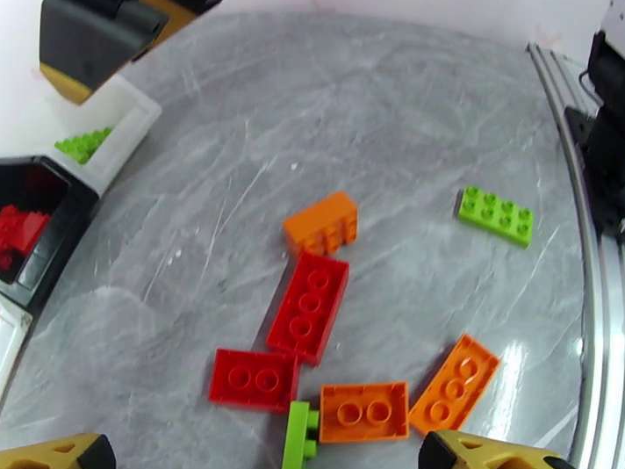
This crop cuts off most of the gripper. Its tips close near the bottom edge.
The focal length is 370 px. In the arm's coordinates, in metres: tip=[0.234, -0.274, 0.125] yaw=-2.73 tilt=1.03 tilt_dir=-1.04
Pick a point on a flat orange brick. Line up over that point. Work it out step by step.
Flat orange brick: at (364, 412)
Spot straight below the gripper: (307, 464)
Gap right in the picture ≈ 0.032 m
Gap up in the picture ≈ 0.028 m
Picture right, in the arm's axes = (cos(yaw), sin(yaw)) = (cos(-2.73), sin(-2.73)) = (-0.916, -0.400)
Picture up, in the arm's axes = (-sin(yaw), cos(yaw)) = (0.400, -0.916)
Move = gap right × picture right + gap up × picture up = 0.032 × (-0.916, -0.400) + 0.028 × (0.400, -0.916) = (-0.018, -0.038) m
Target = tip + move = (0.234, -0.274) + (-0.018, -0.038) = (0.216, -0.312) m
Length of the move = √((-0.018)² + (-0.038)²) = 0.042 m
Lined up before the move (within 0.02 m)? 0.042 ≥ 0.02, so no
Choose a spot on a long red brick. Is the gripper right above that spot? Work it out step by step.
Long red brick: at (309, 307)
Spot straight below the gripper: (307, 464)
Gap right in the picture ≈ 0.005 m
Gap up in the picture ≈ 0.093 m
Picture right, in the arm's axes = (cos(yaw), sin(yaw)) = (cos(-2.73), sin(-2.73)) = (-0.916, -0.400)
Picture up, in the arm's axes = (-sin(yaw), cos(yaw)) = (0.400, -0.916)
Move = gap right × picture right + gap up × picture up = 0.005 × (-0.916, -0.400) + 0.093 × (0.400, -0.916) = (0.033, -0.087) m
Target = tip + move = (0.234, -0.274) + (0.033, -0.087) = (0.267, -0.361) m
Length of the move = √(0.033² + (-0.087)²) = 0.093 m
Lined up (within 0.02 m)? 0.093 ≥ 0.02, so no
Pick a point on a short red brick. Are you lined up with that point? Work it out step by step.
Short red brick: at (255, 379)
Spot straight below the gripper: (307, 464)
Gap right in the picture ≈ -0.028 m
Gap up in the picture ≈ 0.049 m
Picture right, in the arm's axes = (cos(yaw), sin(yaw)) = (cos(-2.73), sin(-2.73)) = (-0.916, -0.400)
Picture up, in the arm's axes = (-sin(yaw), cos(yaw)) = (0.400, -0.916)
Move = gap right × picture right + gap up × picture up = -0.028 × (-0.916, -0.400) + 0.049 × (0.400, -0.916) = (0.045, -0.034) m
Target = tip + move = (0.234, -0.274) + (0.045, -0.034) = (0.279, -0.308) m
Length of the move = √(0.045² + (-0.034)²) = 0.056 m
Lined up (within 0.02 m)? 0.056 ≥ 0.02, so no
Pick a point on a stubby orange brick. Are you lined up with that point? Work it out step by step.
Stubby orange brick: at (321, 223)
Spot straight below the gripper: (307, 464)
Gap right in the picture ≈ 0.017 m
Gap up in the picture ≈ 0.143 m
Picture right, in the arm's axes = (cos(yaw), sin(yaw)) = (cos(-2.73), sin(-2.73)) = (-0.916, -0.400)
Picture up, in the arm's axes = (-sin(yaw), cos(yaw)) = (0.400, -0.916)
Move = gap right × picture right + gap up × picture up = 0.017 × (-0.916, -0.400) + 0.143 × (0.400, -0.916) = (0.042, -0.138) m
Target = tip + move = (0.234, -0.274) + (0.042, -0.138) = (0.276, -0.412) m
Length of the move = √(0.042² + (-0.138)²) = 0.144 m
Lined up (within 0.02 m)? 0.144 ≥ 0.02, so no
